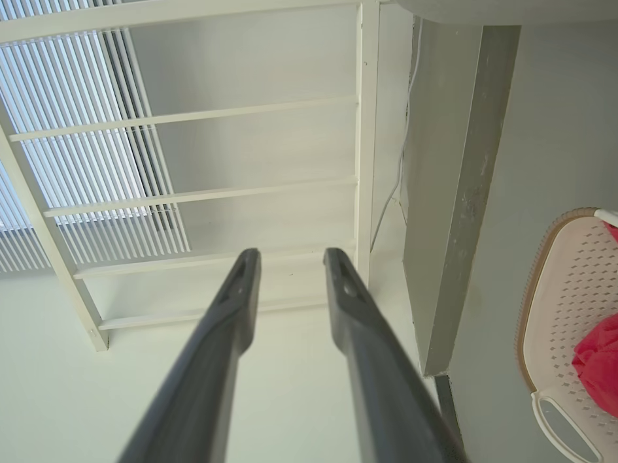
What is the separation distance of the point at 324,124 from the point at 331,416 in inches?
34.62

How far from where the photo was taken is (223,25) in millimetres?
836

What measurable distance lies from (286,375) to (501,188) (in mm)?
759

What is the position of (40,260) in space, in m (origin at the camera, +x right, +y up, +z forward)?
(-0.971, -0.107, 1.063)

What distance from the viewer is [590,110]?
470 mm

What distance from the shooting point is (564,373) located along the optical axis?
45.4 centimetres

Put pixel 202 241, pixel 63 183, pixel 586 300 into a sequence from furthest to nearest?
pixel 202 241, pixel 63 183, pixel 586 300

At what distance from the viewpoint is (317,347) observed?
999 mm

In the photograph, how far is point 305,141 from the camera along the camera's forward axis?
3.313 feet

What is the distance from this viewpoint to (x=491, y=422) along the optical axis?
808 millimetres

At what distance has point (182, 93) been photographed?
2.956 ft

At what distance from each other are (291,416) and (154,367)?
0.46 metres

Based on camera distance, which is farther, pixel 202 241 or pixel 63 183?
pixel 202 241

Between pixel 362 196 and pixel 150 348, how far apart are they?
0.82m

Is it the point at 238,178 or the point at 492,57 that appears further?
the point at 238,178

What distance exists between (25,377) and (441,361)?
1.32m

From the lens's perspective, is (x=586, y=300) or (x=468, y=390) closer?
(x=586, y=300)

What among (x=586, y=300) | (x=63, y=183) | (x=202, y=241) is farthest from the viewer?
(x=202, y=241)

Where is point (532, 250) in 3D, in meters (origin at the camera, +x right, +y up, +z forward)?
(0.412, -0.036, 0.618)

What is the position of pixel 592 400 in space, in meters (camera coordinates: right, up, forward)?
(0.358, -0.214, 0.414)

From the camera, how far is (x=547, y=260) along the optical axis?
0.41 metres

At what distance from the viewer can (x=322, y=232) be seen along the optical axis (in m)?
1.12

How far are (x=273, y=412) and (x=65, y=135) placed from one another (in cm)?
94.4
